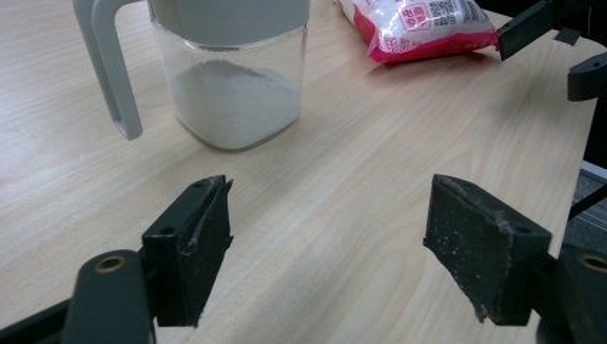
Prompt: Is the point at 261,225 nearer to the camera than the point at 365,25, or the other way round? Reply in plain English.
Response: The closer one is the point at 261,225.

Prompt: how far is it the point at 93,135 to the pink bag at 421,23
Roughly is fine. Reply in plain English.
Response: Straight line: 257 millimeters.

Prompt: I'd like the distance from the camera to the pink bag at 421,23. Roughly is fine. Reply in plain English.
Response: 257 millimeters.

